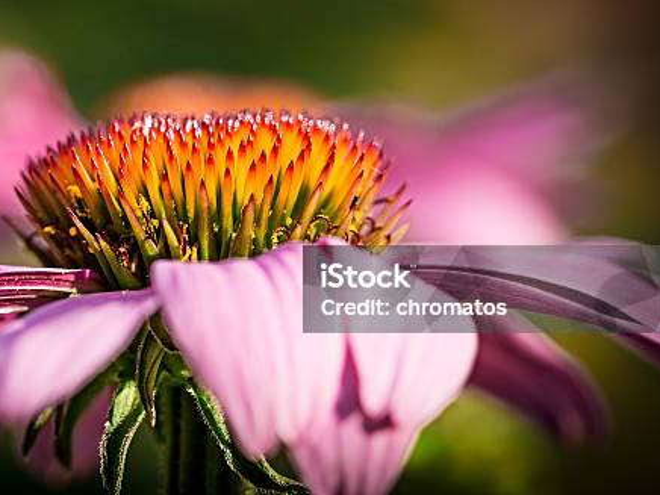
Operator: I want to know how far the spiky cone disc seen at (x=205, y=189) is from the camera.
Robot: around 15.0cm
Operator: What depth does the camera see the green sepal seen at (x=120, y=433) at?
Robot: around 14.0cm
Operator: Is the spot at pixel (x=492, y=345) further away from the camera than the spot at pixel (x=146, y=347)?
Robot: yes
Operator: Could you estimate how far the spot at pixel (x=189, y=277) is from the camera?
Robot: around 12.9cm
Operator: So how far away from us is the spot at pixel (x=140, y=229) in this picture?
Robot: around 15.0cm
